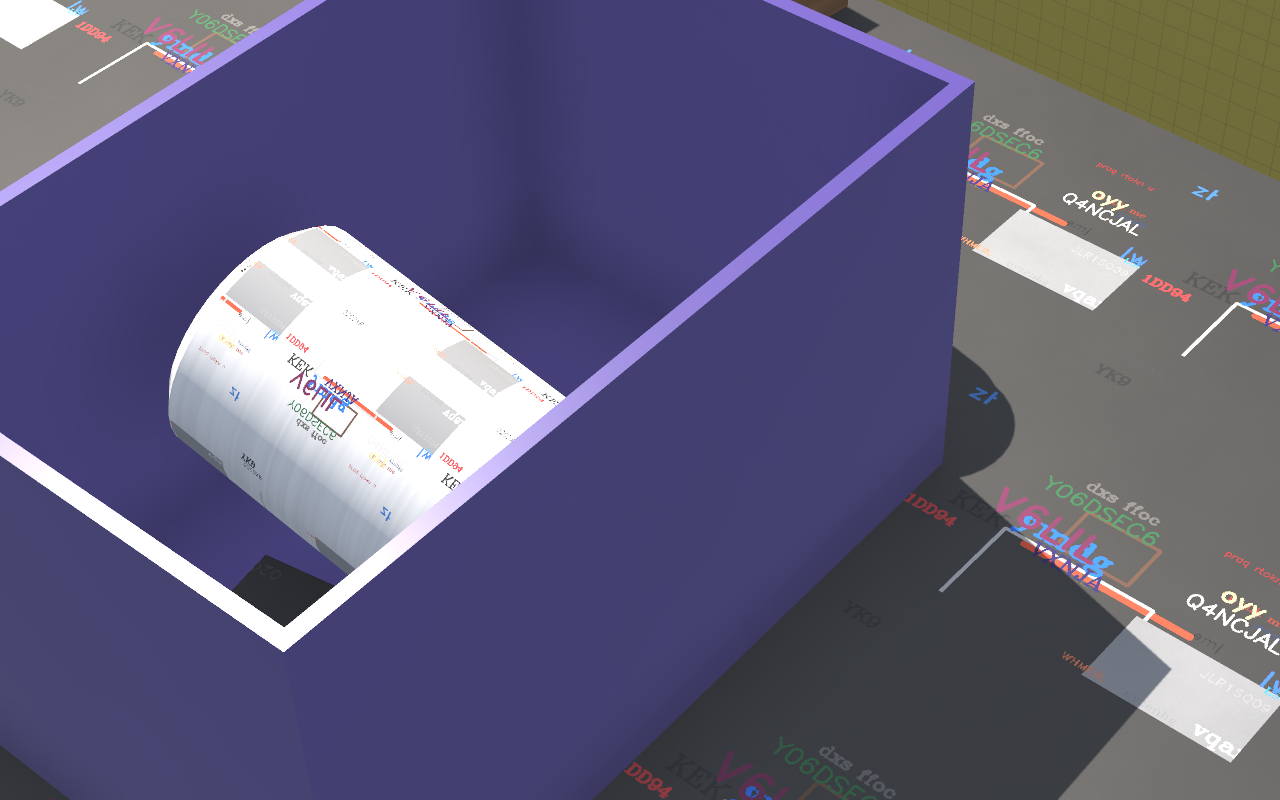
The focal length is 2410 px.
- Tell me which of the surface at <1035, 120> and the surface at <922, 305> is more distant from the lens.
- The surface at <1035, 120>
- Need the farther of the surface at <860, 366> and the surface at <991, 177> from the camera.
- The surface at <991, 177>
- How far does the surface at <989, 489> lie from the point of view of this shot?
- 34.0 inches
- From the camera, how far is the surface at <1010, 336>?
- 36.3 inches
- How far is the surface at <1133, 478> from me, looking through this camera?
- 34.1 inches
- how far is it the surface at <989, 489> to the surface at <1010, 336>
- 3.3 inches
